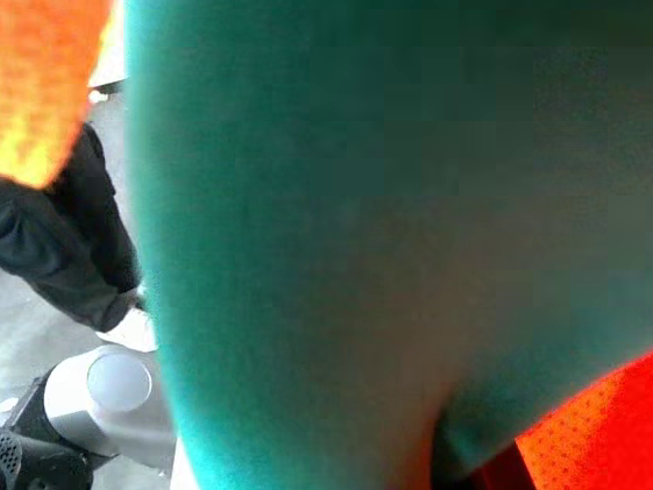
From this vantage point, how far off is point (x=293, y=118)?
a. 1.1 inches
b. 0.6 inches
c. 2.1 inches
c
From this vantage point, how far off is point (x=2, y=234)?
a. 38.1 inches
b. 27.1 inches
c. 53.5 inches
b
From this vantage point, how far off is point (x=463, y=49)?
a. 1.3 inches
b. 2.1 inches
b
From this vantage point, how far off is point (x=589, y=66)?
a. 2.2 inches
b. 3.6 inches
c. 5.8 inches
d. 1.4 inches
a
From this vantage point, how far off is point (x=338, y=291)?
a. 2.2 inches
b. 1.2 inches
a
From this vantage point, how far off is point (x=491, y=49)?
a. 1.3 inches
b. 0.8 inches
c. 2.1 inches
c
